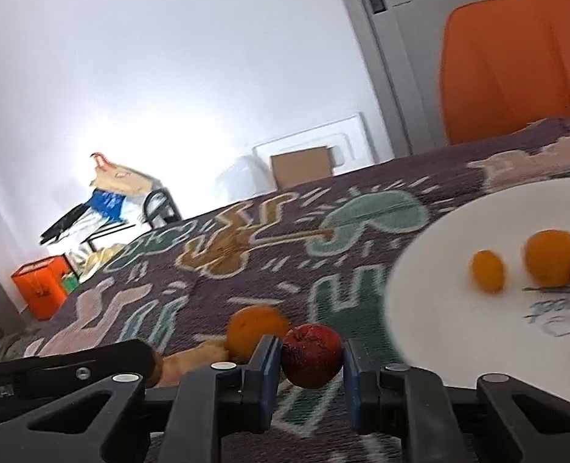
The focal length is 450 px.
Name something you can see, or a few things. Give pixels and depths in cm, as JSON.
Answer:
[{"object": "small orange fruit", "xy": [487, 269], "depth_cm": 25.9}, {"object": "small dark red fruit", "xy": [312, 355], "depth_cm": 12.5}, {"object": "white plate", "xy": [461, 323], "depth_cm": 24.5}]

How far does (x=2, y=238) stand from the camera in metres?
2.425

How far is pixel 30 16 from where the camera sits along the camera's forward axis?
1766 mm

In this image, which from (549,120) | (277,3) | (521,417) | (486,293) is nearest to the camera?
(521,417)

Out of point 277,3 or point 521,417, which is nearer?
point 521,417

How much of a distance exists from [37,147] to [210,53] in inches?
43.77

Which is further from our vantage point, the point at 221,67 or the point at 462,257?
the point at 221,67

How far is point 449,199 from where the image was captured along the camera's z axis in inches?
15.34

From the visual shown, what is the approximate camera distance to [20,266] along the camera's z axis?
250.2 cm

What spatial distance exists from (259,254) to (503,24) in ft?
1.894

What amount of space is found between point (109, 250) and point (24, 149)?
2.564ft

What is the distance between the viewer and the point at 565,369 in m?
0.187

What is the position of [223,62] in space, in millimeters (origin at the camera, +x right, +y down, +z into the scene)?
(-251, -670, 1717)

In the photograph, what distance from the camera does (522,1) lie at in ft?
2.094

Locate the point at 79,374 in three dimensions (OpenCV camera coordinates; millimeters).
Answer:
(-68, 46, 133)

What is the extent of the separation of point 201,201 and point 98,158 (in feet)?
1.766

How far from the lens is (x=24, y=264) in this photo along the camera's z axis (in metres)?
2.516

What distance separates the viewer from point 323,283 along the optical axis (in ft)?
1.161
